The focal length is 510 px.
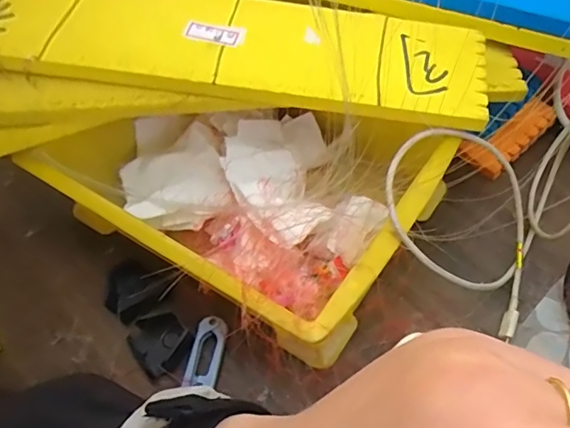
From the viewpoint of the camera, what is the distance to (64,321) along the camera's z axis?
37.4 cm

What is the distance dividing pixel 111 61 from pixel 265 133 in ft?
0.347

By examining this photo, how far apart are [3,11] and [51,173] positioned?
104mm

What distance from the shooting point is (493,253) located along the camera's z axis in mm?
351

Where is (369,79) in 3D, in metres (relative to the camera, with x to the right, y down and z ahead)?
(0.055, -0.085, 0.319)

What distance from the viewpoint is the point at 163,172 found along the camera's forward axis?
38.3cm

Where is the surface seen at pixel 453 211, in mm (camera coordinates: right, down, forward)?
(131, -2, 373)

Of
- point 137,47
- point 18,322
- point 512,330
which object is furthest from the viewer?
point 18,322

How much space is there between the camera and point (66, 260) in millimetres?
405

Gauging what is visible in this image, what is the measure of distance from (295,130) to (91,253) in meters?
0.173

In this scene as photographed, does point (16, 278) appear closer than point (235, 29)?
No

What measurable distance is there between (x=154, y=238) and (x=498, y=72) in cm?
25.4

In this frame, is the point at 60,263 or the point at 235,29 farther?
the point at 60,263

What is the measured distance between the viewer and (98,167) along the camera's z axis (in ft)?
1.355

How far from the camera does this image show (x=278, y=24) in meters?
0.338

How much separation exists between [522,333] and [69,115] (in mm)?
318

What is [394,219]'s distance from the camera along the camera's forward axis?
11.28 inches

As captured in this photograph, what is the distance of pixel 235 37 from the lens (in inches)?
13.45

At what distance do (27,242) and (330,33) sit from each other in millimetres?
276

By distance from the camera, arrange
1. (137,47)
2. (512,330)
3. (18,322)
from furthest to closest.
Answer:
(18,322) → (137,47) → (512,330)

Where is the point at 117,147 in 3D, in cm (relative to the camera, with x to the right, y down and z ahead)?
(-11.9, -4.9, 41.0)

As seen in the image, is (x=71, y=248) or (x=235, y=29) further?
(x=71, y=248)

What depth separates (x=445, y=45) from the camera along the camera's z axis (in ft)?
1.085
